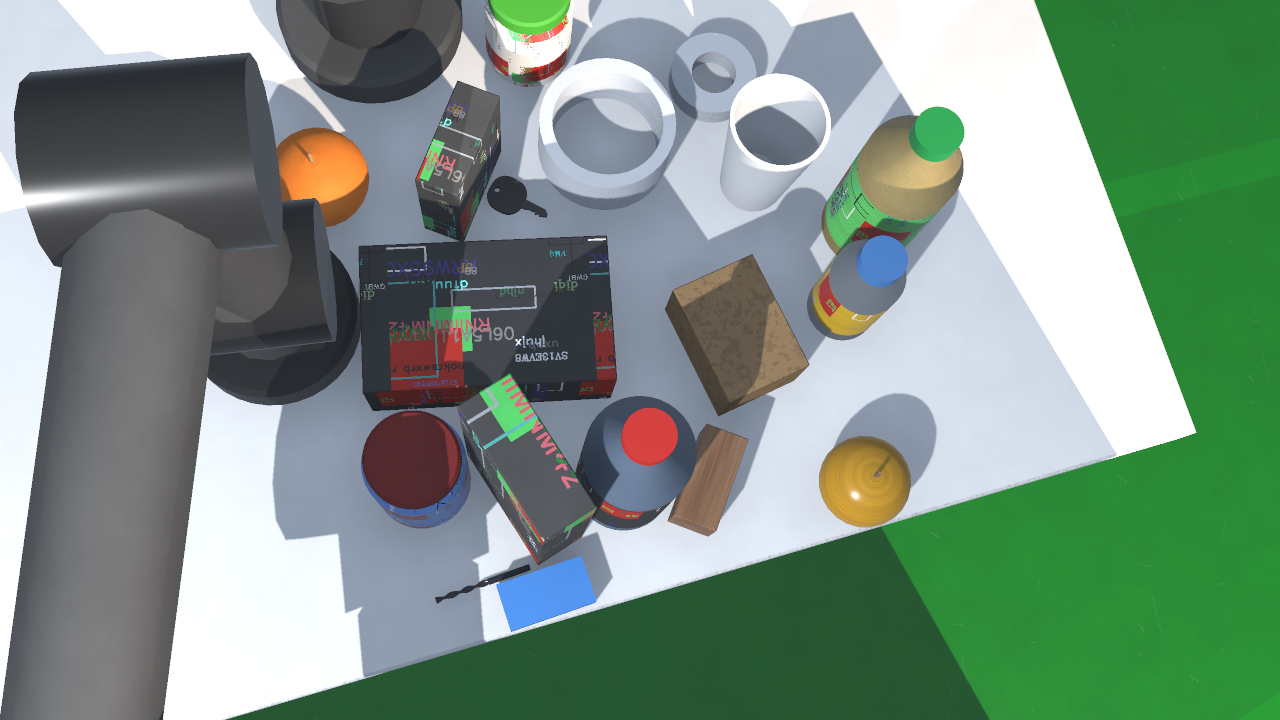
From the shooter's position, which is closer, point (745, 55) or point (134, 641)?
point (134, 641)

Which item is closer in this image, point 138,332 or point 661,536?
point 138,332

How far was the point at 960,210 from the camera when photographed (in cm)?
99.0

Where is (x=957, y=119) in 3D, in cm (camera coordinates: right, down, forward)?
(18.9, -14.3, 81.2)

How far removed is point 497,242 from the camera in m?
0.89

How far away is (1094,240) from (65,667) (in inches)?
29.27

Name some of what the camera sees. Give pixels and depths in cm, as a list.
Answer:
- box [459,161]: 86.2 cm

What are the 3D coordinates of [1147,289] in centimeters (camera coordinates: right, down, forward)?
(61.5, -8.5, 165.3)

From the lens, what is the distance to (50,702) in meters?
0.57

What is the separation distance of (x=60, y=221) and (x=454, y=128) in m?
0.33

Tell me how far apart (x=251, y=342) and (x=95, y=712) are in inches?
11.08

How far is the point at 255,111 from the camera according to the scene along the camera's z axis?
1.996 feet

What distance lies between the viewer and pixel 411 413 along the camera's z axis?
0.81m

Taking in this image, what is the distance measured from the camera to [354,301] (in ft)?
2.96

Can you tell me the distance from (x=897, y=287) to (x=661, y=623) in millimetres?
738

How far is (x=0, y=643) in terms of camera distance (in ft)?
2.84

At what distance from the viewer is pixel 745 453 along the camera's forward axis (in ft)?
3.07
